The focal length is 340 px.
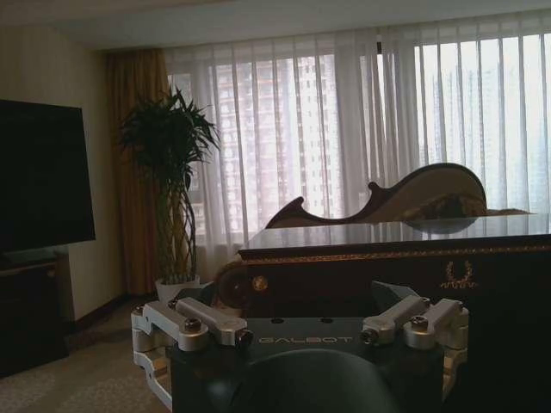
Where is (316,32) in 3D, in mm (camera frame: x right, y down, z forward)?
(350, -1564, 2958)

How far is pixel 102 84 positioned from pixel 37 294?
189.5 centimetres

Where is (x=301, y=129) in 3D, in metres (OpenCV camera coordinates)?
(0.232, -0.746, 3.128)

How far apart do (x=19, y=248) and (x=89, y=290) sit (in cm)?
76.6

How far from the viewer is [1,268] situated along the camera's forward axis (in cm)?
198.0

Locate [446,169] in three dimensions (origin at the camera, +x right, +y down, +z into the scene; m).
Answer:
(1.245, -0.303, 2.472)

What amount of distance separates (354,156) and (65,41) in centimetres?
252.0

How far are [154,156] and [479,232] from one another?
2.080 meters

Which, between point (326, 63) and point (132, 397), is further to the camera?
point (326, 63)

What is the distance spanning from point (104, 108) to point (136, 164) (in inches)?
22.44

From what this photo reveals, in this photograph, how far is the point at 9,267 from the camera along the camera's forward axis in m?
2.012

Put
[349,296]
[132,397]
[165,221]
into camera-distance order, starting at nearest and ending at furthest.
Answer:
[349,296]
[132,397]
[165,221]

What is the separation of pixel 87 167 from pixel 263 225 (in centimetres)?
150.8

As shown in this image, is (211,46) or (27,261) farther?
(211,46)

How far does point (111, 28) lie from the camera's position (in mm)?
2538

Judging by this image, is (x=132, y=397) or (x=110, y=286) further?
(x=110, y=286)

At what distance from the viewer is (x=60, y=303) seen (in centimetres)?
251.9

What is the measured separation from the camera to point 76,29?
2.491m

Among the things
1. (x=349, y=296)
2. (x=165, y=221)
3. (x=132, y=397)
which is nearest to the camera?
(x=349, y=296)

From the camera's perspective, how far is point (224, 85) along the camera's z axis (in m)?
3.148

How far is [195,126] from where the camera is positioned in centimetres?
252.7

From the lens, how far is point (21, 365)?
1997mm

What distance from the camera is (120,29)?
255.1cm
